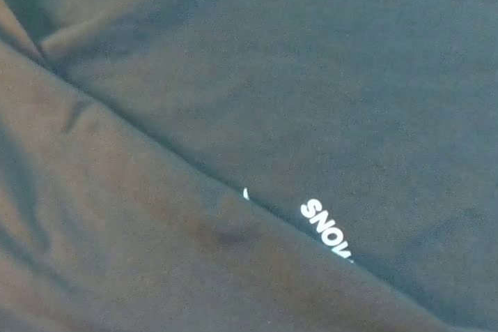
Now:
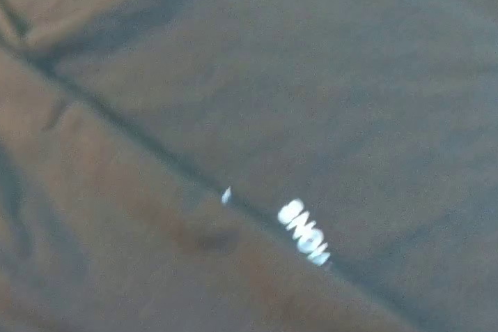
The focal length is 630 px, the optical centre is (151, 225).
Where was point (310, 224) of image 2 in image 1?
[330, 222]
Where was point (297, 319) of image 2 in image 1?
[320, 315]
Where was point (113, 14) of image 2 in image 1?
[130, 17]
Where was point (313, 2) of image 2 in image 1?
[329, 1]
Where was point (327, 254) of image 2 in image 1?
[348, 251]
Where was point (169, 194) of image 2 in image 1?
[189, 193]
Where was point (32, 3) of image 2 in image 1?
[50, 8]
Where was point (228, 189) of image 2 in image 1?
[245, 188]
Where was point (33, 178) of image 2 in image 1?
[54, 179]
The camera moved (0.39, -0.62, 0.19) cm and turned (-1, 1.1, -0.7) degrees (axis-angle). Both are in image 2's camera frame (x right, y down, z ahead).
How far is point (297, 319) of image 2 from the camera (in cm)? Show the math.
Same point in image 1: (320, 315)
Lens distortion: small
Corrected for the turn = (320, 315) rotated by (1, -1.1, 0.7) degrees = (306, 305)
Parallax in y = 305 - 319 = -14 px
Pixels from centre = 305 - 225 = 80 px
Depth = (focal length * move down - pixels from centre * move ahead) / parallax = (630 * (-0.62) - 80 * 0.19) / (-14) = (-390.6 - 15.2) / (-14) = -405.8 / (-14) = 29.0 cm
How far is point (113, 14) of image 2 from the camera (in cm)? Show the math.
Same point in image 1: (130, 17)
Lens distortion: small
Corrected for the turn = (130, 17) rotated by (1, -1.1, 0.7) degrees = (120, 4)
Parallax in y = 4 - 14 = -10 px
Pixels from centre = 4 - 225 = -221 px
Depth = (focal length * move down - pixels from centre * move ahead) / parallax = (630 * (-0.62) - (-221) * 0.19) / (-10) = (-390.6 - (-41.99)) / (-10) = -348.61 / (-10) = 34.9 cm
